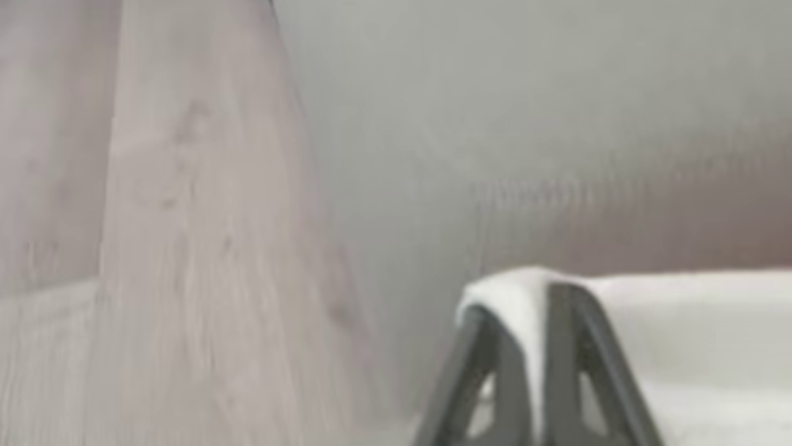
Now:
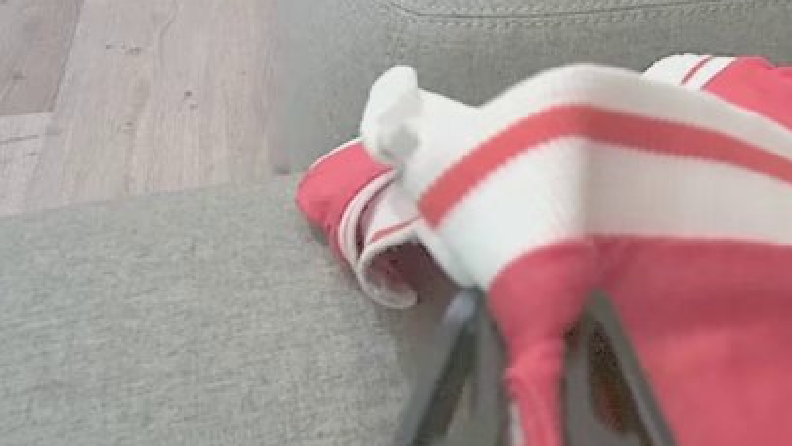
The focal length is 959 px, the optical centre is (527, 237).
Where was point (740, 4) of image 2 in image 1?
out of view
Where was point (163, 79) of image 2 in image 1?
[200, 229]
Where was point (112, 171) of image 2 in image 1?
[167, 334]
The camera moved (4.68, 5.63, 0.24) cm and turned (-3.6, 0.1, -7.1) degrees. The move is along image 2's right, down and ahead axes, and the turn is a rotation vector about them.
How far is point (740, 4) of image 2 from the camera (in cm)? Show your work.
In image 1: out of view, so can't triangulate
Depth by eye ≈ 48.5 cm
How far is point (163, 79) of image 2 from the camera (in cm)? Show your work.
In image 1: (200, 229)
Lens distortion: small
Corrected for the turn = (200, 229) rotated by (3.6, -0.1, 7.1) degrees = (204, 128)
Disparity in y = 128 − 79 = 49 px
Pixels from centre = 128 − 237 = -109 px
Depth = (focal length × move down − pixels from centre × move ahead) ÷ disparity = (959 × 5.63 − (-109) × 0.24) ÷ 49 = (5399.17 − (-26.16)) ÷ 49 = 5425.33 ÷ 49 = 110.7 cm
